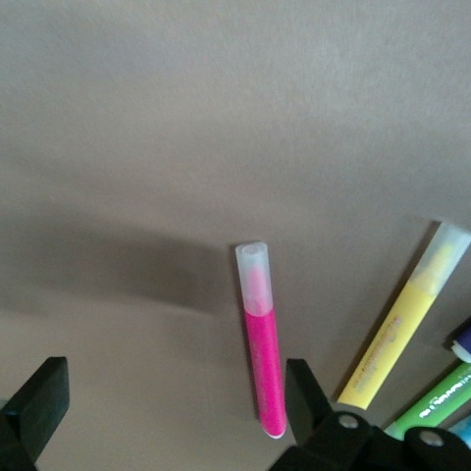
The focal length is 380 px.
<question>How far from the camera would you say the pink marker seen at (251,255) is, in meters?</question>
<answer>around 0.183m</answer>
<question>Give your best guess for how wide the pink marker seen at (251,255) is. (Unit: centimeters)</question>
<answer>around 1.5cm</answer>
